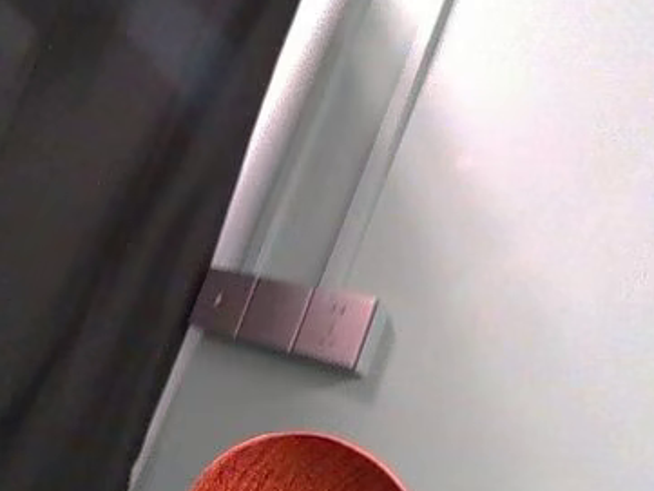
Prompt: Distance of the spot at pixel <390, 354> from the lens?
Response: About 83.7 centimetres

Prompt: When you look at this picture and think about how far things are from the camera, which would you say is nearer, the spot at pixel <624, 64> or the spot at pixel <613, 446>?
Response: The spot at pixel <613, 446>

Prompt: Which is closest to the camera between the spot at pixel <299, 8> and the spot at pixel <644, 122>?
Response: The spot at pixel <644, 122>

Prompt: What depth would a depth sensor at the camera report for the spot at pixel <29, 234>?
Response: About 82.2 centimetres

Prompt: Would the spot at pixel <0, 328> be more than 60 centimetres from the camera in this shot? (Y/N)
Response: Y

